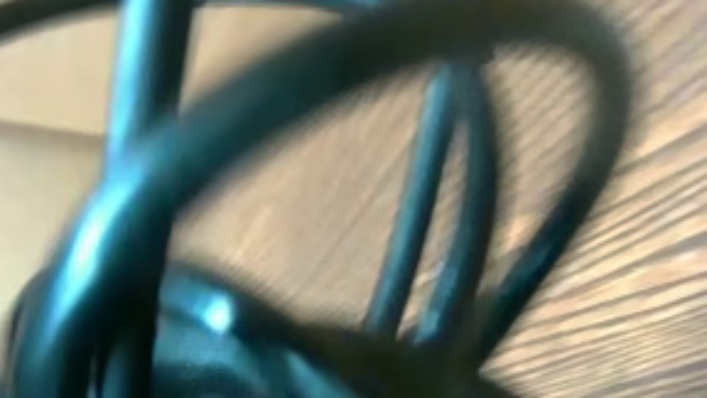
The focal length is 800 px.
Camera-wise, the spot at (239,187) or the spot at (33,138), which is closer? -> spot at (239,187)
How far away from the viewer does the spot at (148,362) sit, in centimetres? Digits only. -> 8.7
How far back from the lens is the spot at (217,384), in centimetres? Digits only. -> 8.7
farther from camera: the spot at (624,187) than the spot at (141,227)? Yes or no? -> Yes.
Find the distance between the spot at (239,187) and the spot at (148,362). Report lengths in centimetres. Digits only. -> 57.5
